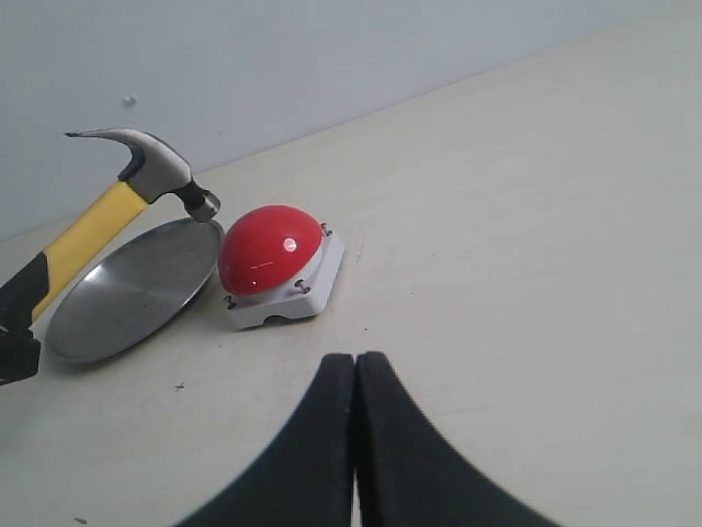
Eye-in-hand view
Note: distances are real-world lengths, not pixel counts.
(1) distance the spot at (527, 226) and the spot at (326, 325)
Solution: About 16.7 cm.
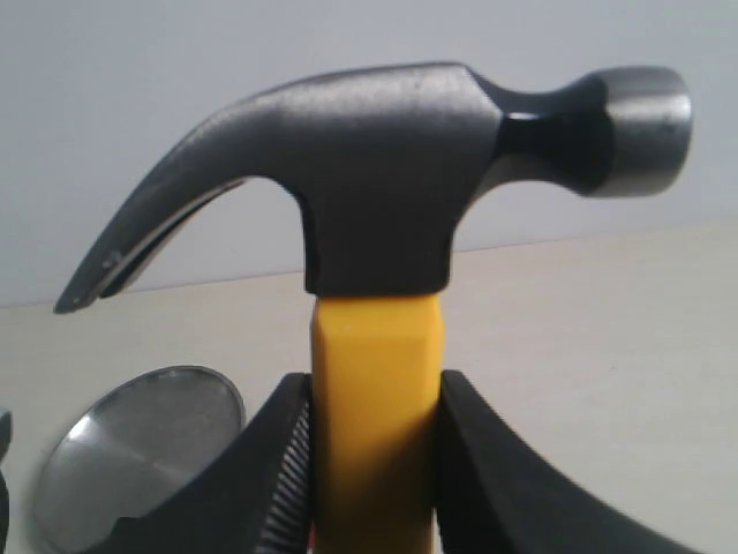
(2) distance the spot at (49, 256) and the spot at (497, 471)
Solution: About 82.7 cm.
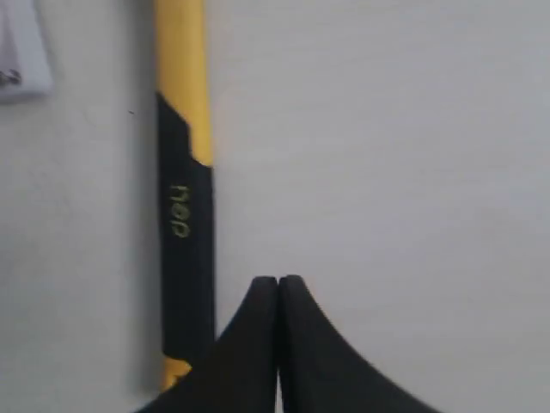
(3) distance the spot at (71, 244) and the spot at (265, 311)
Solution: About 20.6 cm.
